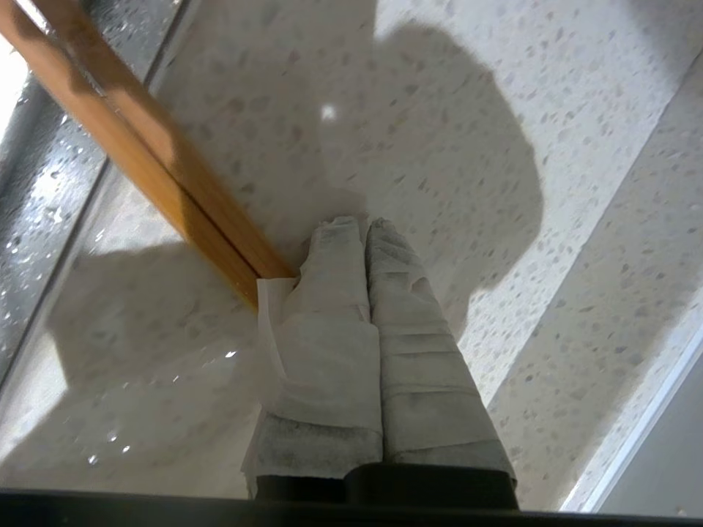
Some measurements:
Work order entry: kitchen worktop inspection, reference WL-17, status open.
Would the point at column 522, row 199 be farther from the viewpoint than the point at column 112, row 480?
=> Yes.
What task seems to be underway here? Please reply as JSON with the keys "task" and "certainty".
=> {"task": "possibly picking up or placing the long wooden pieces at the edge of the wet metal surface", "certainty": "low"}
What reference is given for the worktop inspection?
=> WL-17
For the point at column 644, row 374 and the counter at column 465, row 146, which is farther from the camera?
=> The point at column 644, row 374.
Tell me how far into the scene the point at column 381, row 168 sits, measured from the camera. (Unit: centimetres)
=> 13.1 centimetres.
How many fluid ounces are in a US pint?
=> 16 US fluid ounces
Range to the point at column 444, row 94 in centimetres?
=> 13.4 centimetres.
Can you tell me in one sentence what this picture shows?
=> A gripper with two fingers wrapped in whitish tape reaches down over a pale speckled countertop, next to a pair of long orange-brown wooden pieces lying side by side near a wet metal surface.
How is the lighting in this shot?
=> It's uneven, with bright glare at the left and strong shadows across the surface.
